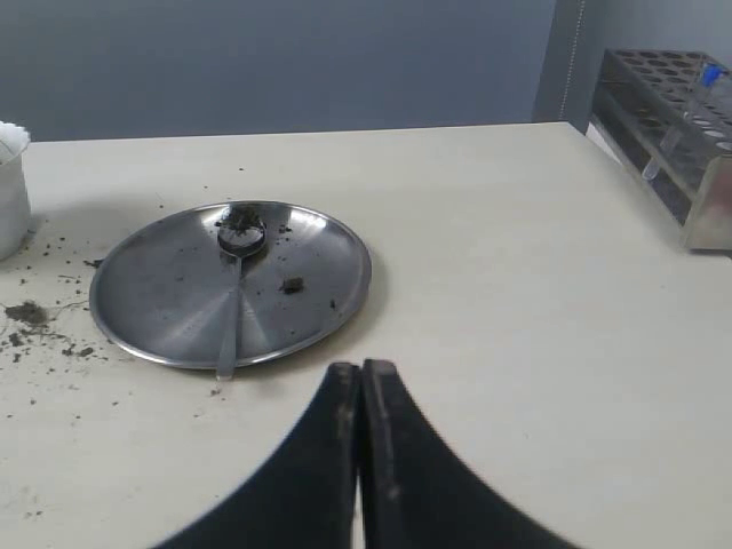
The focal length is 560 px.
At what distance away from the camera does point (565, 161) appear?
2.055 ft

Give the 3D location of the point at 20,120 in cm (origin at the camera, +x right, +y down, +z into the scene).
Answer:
(-51.2, -19.5, 84.7)

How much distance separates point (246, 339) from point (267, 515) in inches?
12.91

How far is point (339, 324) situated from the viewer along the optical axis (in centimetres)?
38.5

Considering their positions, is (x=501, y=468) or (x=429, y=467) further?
(x=501, y=468)

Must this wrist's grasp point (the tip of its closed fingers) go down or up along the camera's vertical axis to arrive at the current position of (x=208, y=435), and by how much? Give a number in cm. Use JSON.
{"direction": "down", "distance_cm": 7.4}

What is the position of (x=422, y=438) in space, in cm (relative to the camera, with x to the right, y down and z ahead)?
(0.9, 2.8, 8.5)

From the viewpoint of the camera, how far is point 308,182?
582 millimetres

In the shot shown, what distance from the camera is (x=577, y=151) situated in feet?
2.119

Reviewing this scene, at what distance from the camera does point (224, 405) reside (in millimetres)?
345

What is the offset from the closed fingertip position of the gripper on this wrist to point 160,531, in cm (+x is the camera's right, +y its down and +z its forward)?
(-10.0, 10.6, 16.1)

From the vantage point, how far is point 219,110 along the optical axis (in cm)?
88.9

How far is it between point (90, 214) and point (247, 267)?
18.1 centimetres

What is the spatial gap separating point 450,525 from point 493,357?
1.079ft

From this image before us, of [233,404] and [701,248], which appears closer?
[233,404]

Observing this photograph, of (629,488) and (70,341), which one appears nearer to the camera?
(629,488)

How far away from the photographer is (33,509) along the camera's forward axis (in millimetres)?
289

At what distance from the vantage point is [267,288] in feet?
1.410

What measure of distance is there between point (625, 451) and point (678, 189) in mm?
266

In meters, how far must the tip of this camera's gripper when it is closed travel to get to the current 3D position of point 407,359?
0.262

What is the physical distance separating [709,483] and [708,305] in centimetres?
16.2

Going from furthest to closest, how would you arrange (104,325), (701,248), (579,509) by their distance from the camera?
(701,248)
(104,325)
(579,509)

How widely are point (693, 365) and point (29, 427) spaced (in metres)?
0.416

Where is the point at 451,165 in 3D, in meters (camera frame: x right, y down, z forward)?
(0.095, -0.095, 0.617)

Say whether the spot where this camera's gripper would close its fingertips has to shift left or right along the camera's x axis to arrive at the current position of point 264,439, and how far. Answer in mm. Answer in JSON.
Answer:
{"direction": "left", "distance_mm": 57}

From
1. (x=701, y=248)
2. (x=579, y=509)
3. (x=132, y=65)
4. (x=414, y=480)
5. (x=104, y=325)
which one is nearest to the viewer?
(x=414, y=480)

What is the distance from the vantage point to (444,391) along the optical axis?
13.99 inches
